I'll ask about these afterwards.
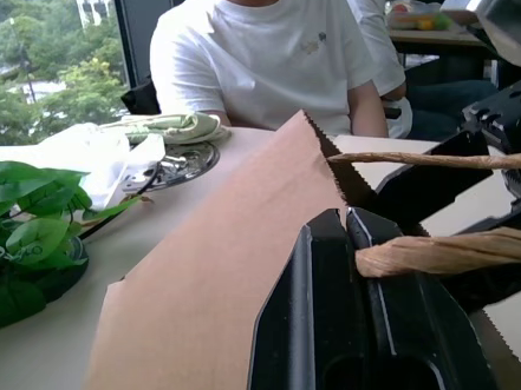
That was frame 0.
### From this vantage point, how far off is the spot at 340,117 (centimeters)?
90.8 cm

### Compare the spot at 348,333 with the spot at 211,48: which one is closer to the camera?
the spot at 348,333

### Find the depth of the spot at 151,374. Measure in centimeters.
17.1 cm

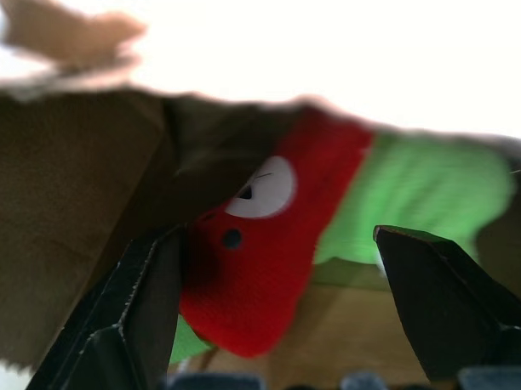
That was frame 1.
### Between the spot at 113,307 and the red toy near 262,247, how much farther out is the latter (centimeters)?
4.0 cm

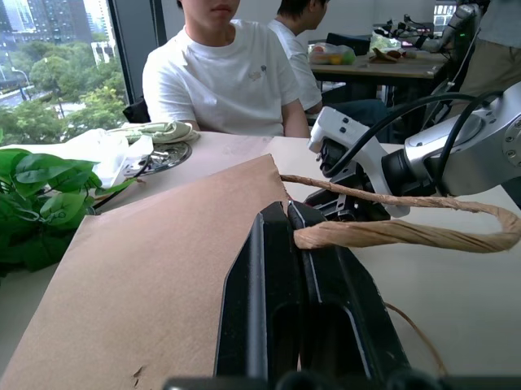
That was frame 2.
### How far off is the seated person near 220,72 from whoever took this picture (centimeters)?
85.9 cm

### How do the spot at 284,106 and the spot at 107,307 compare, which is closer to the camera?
the spot at 107,307

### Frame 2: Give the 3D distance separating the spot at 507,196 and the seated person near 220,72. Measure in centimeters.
70.1 cm

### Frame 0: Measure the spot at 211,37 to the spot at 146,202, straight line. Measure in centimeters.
48.0 cm

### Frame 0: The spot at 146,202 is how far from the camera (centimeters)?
53.2 cm

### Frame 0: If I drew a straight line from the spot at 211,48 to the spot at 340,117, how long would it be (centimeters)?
27.9 cm

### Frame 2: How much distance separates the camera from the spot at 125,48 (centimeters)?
90.9 cm

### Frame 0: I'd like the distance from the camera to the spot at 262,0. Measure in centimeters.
90.0 cm

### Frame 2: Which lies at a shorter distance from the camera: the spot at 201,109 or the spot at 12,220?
the spot at 12,220

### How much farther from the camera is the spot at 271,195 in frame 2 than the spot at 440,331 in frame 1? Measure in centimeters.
6.5 cm

